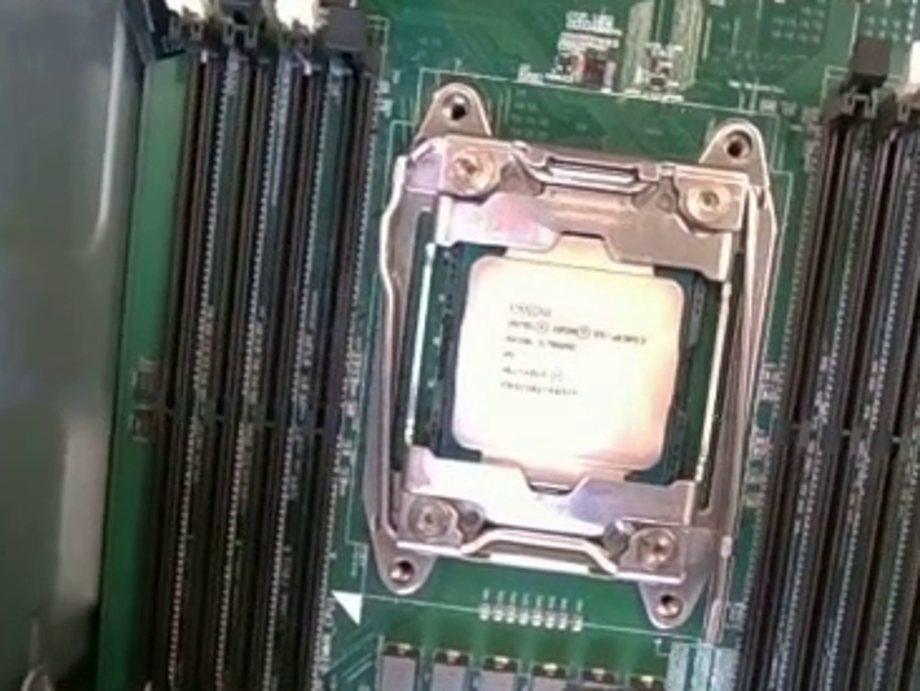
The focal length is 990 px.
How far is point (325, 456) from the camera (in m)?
0.201
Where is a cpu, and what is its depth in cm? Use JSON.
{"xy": [566, 360], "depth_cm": 19.4}
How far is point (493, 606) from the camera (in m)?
0.207
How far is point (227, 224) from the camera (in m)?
0.196
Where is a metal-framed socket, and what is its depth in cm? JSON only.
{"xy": [433, 212], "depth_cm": 19.3}
